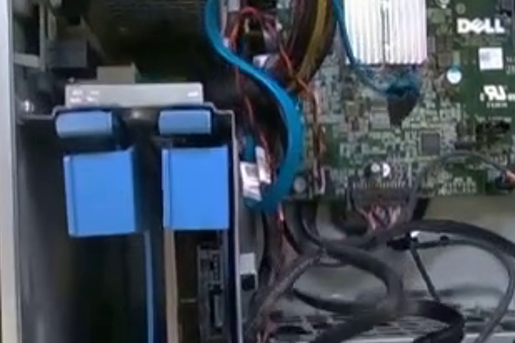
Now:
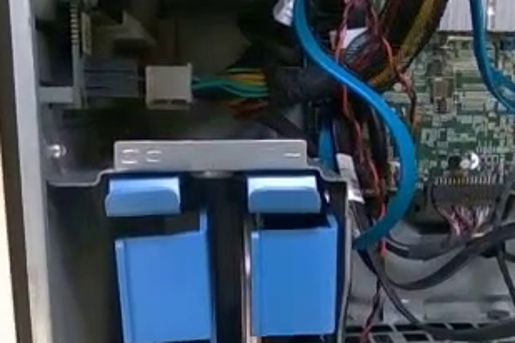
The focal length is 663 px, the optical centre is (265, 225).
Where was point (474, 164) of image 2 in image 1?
[385, 171]
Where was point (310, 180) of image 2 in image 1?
[206, 112]
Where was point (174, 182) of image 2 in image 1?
[108, 114]
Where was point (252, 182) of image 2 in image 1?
[163, 113]
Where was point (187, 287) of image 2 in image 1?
[117, 191]
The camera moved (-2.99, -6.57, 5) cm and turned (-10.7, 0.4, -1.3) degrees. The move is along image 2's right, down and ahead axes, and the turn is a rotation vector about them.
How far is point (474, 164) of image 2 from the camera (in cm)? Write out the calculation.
Same point in image 1: (385, 171)
Lens distortion: small
Without the rotation = (385, 171) rotated by (10.7, -0.4, 1.3) degrees = (387, 46)
Shift in y = 46 - 164 = -118 px
Pixels from centre = 46 - 225 = -179 px
Depth = (focal length * move down - pixels from centre * move ahead) / shift = (663 * (-6.57) - (-179) * 5) / (-118) = (-4355.91 - (-895)) / (-118) = -3460.91 / (-118) = 29.3 cm
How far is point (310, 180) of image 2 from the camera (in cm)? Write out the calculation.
Same point in image 1: (206, 112)
Lens distortion: small
Without the rotation = (206, 112) rotated by (10.7, -0.4, 1.3) degrees = (202, -23)
Shift in y = -23 - 180 = -203 px
Pixels from centre = -23 - 225 = -248 px
Depth = (focal length * move down - pixels from centre * move ahead) / shift = (663 * (-6.57) - (-248) * 5) / (-203) = (-4355.91 - (-1240)) / (-203) = -3115.91 / (-203) = 15.3 cm
